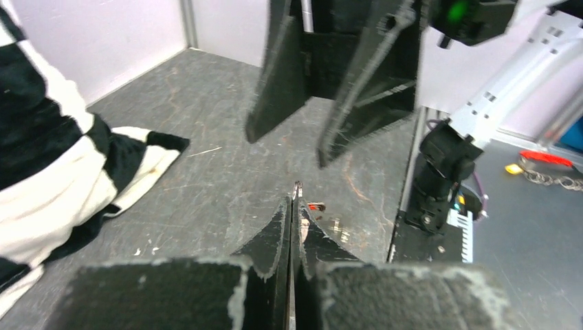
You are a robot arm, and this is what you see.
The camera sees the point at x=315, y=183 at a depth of 56.8 centimetres.
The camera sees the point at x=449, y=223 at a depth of 53.1 centimetres.
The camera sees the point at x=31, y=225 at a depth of 35.7 centimetres.
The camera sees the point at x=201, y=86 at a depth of 76.3 centimetres.
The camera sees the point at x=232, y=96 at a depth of 74.6 centimetres.
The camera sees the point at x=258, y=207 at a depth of 51.6 centimetres.
